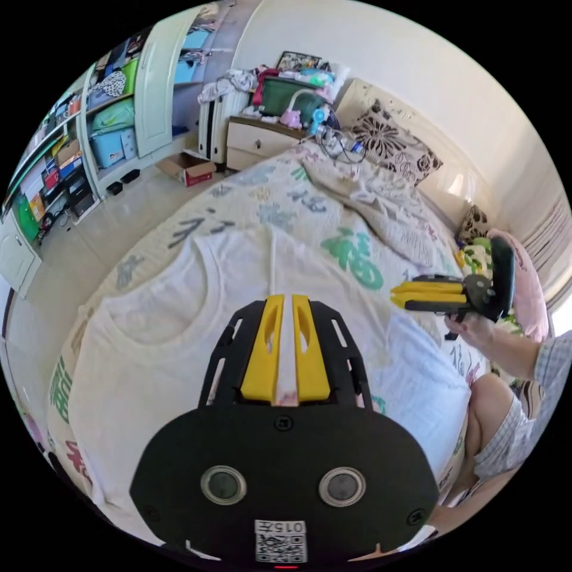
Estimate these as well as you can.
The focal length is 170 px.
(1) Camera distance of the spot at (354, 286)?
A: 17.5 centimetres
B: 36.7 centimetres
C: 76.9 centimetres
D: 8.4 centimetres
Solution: B
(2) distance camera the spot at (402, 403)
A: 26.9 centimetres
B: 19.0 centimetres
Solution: A
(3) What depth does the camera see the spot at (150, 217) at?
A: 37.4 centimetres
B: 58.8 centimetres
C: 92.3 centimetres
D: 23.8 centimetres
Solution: C
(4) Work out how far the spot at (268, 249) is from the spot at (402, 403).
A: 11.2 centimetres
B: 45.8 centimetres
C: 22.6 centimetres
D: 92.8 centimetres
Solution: B
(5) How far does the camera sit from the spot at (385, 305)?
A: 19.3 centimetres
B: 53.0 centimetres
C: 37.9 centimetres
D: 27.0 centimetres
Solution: C
